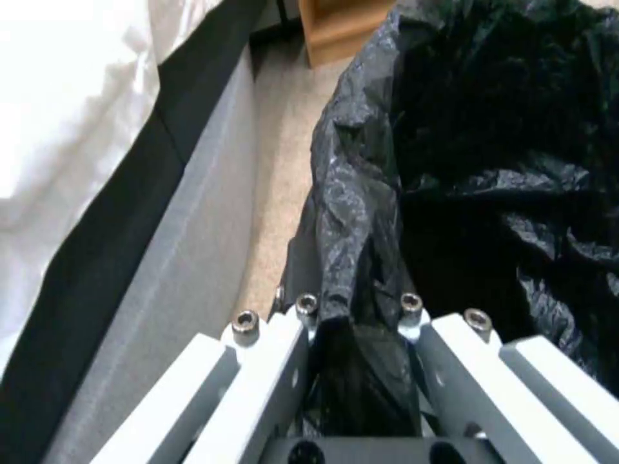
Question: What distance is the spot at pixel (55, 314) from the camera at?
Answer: 27.8 cm

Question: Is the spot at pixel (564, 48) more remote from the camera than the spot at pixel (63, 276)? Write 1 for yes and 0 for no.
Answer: 0

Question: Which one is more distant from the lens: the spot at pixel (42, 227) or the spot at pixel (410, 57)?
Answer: the spot at pixel (42, 227)

